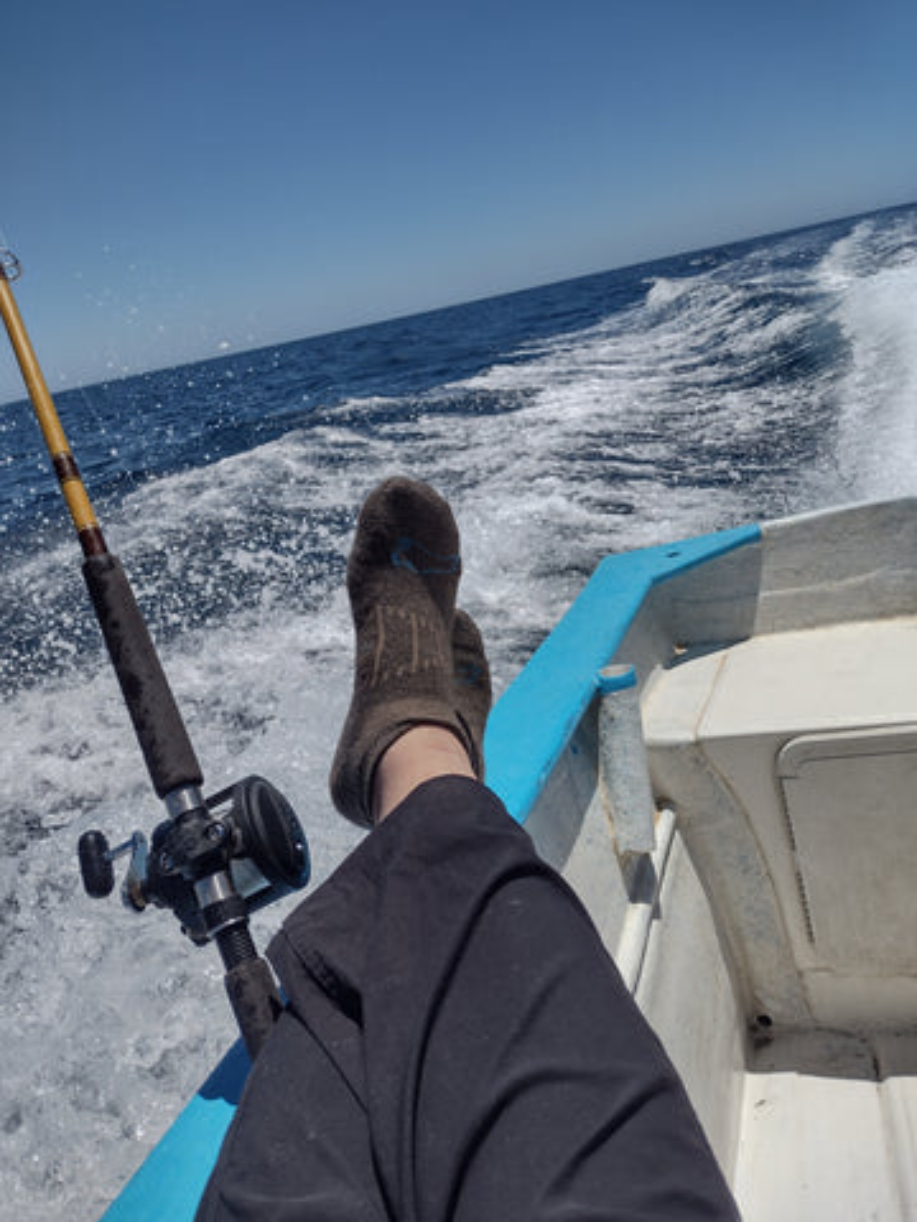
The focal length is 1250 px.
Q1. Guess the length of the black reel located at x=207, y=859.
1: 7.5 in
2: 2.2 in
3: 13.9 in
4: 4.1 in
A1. 1

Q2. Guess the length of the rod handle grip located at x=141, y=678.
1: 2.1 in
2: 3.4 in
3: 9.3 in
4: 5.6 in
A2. 3

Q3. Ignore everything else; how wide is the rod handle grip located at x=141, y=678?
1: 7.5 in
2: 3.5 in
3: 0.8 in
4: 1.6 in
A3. 4

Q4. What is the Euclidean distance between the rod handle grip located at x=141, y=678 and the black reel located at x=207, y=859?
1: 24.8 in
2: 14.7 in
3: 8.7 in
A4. 3

